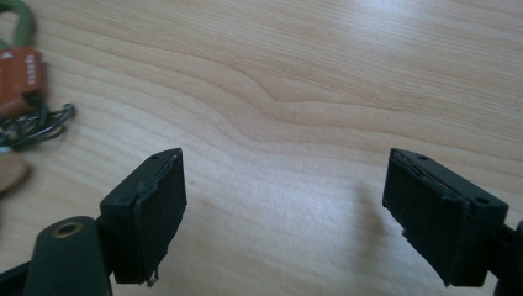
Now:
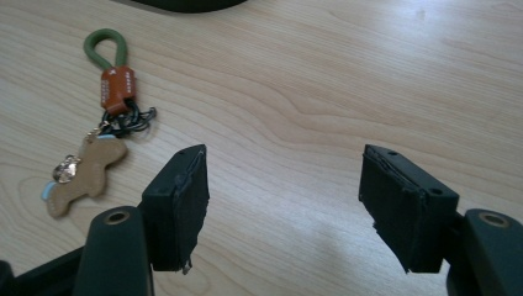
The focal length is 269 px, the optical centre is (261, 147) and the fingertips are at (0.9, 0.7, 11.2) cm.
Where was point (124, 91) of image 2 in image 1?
[24, 82]
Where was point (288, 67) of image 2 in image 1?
[255, 39]
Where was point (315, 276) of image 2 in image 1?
out of view
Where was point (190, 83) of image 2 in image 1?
[123, 67]
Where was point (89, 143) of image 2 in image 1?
out of view
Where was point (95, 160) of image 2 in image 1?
out of view
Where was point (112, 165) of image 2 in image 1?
[8, 193]
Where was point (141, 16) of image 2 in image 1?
out of view
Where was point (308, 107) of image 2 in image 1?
[286, 92]
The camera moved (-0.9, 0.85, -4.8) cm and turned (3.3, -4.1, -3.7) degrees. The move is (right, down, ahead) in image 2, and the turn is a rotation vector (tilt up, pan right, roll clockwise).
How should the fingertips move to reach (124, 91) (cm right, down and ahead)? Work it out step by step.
Match in image 1: (24, 82)
Lens distortion: small
With the camera's turn undone = (24, 82) rotated by (-3.3, 4.1, 3.7) degrees = (63, 88)
Shift in x = 63 - 124 = -61 px
Pixels from centre = 63 - 261 = -198 px
Depth = (focal length * move right - pixels from centre * move ahead) / shift = (269 * (-0.9) - (-198) * (-4.8)) / (-61) = (-242.1 - 950.4) / (-61) = -1192.5 / (-61) = 19.5 cm
Right of the camera = (x - centre x) * depth / focal length = (124 - 261) * 19.5 / 269 = -9.9 cm
Down from the camera = (y - centre y) * depth / focal length = (91 - 147) * 19.5 / 269 = -4.1 cm
From the fingertips = (right, down, depth) - fingertips = (-9.9, -4.1, 19.5) - (0.9, 0.7, 11.2) = (-10.8, -4.8, 8.3) cm
Between the fingers? no
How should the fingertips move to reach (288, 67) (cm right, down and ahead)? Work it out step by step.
Match in image 1: (255, 39)
Lens distortion: small
With the camera's turn undone = (255, 39) rotated by (-3.3, 4.1, 3.7) degrees = (281, 57)
Shift in y = 57 - 67 = -10 px
Pixels from centre = 57 - 147 = -90 px
Depth = (focal length * move down - pixels from centre * move ahead) / shift = (269 * 0.85 - (-90) * (-4.8)) / (-10) = (228.65 - 432) / (-10) = -203.35 / (-10) = 20.3 cm
Right of the camera = (x - centre x) * depth / focal length = (288 - 261) * 20.3 / 269 = 2.0 cm
Down from the camera = (y - centre y) * depth / focal length = (67 - 147) * 20.3 / 269 = -6.0 cm
From the fingertips = (right, down, depth) - fingertips = (2.0, -6.0, 20.3) - (0.9, 0.7, 11.2) = (1.1, -6.7, 9.1) cm
Between the fingers? no
